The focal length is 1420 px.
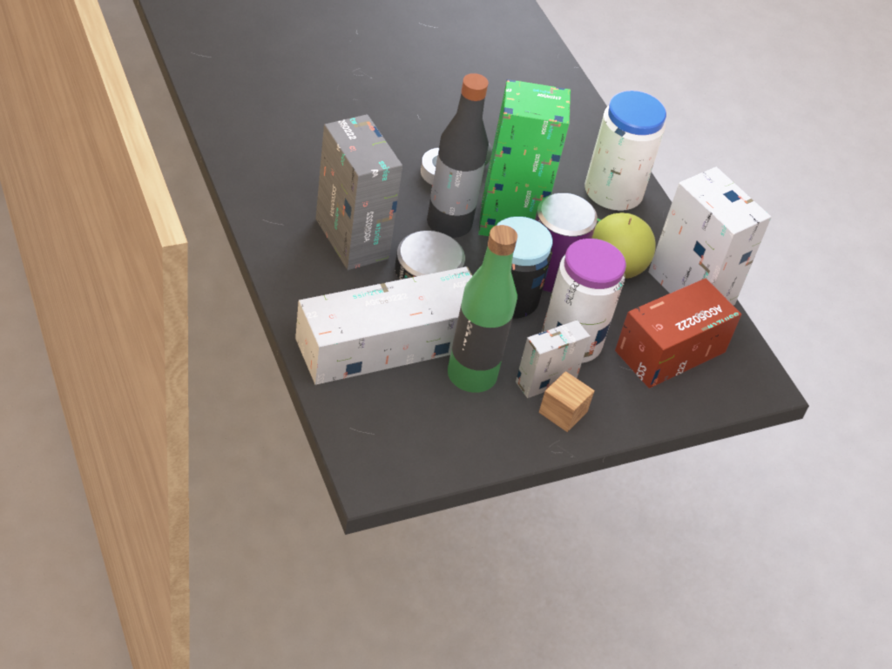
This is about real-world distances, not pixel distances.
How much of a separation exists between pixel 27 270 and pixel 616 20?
1.520 m

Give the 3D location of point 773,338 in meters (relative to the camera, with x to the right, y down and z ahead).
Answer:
(0.619, 0.007, 2.694)

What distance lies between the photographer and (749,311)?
107.60 inches

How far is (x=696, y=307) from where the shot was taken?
5.608 feet

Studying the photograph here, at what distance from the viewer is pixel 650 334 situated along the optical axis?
1.670 meters

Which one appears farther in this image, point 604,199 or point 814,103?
point 814,103

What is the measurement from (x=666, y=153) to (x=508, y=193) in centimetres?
130.0

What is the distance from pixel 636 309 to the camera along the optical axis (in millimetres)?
1693

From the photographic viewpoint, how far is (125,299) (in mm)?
1362

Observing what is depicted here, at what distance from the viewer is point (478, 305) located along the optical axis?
1566 millimetres

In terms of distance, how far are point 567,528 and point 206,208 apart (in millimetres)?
944

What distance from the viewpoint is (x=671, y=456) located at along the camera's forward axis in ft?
8.109

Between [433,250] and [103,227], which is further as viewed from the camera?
[433,250]

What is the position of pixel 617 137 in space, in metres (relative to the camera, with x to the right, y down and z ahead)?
(0.219, -0.252, 1.820)

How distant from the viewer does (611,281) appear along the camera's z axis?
63.66 inches

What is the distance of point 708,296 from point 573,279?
200 millimetres

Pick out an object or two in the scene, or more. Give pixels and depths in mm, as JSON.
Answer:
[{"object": "can", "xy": [428, 254], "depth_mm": 1761}, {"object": "box", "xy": [524, 152], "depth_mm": 1736}]

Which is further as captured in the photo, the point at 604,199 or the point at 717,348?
the point at 604,199
